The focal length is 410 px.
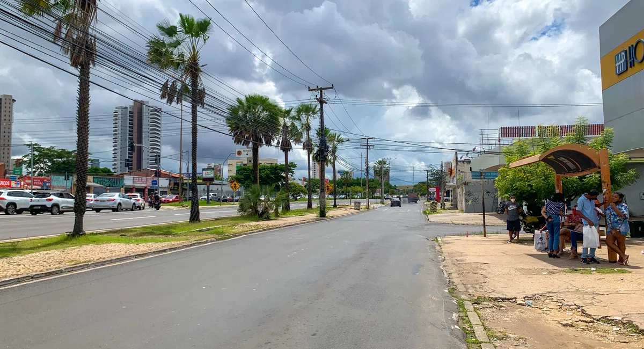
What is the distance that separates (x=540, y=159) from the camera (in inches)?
436

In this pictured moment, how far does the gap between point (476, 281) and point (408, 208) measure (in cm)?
4732

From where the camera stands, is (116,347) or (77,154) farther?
(77,154)

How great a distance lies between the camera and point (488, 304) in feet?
22.0

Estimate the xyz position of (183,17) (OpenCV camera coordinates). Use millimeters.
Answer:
(-6779, -7674, 20281)

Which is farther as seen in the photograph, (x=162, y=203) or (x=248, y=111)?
(x=162, y=203)

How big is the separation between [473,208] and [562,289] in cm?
3473

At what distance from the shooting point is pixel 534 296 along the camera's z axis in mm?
7000

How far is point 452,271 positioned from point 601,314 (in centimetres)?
412

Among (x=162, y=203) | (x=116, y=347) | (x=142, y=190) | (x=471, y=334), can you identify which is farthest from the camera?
(x=142, y=190)

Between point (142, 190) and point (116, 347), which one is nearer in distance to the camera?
point (116, 347)

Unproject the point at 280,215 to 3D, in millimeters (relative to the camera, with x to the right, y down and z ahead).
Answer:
(-3062, 3023, 30438)

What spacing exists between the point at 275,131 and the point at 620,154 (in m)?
23.2

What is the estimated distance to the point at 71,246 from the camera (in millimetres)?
12406

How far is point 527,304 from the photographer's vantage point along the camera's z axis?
659cm

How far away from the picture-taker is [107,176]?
6481 cm

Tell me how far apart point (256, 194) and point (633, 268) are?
19.8m

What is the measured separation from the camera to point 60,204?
29.2 m

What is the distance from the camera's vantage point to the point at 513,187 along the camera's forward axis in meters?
15.2

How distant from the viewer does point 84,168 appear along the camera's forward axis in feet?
47.7

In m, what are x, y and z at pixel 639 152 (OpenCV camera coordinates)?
(14.16, -0.97, 18.41)

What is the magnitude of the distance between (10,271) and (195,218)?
13430mm

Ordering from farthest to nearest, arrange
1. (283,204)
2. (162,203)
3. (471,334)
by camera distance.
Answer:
1. (162,203)
2. (283,204)
3. (471,334)
